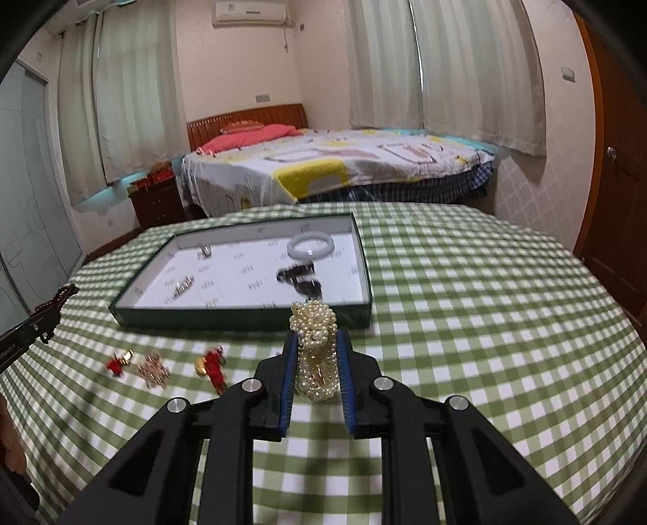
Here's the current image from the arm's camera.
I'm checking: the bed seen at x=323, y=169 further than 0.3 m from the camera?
yes
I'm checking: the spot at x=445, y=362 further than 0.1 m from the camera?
yes
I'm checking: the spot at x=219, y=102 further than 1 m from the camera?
yes
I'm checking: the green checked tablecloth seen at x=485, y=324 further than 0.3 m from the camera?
no
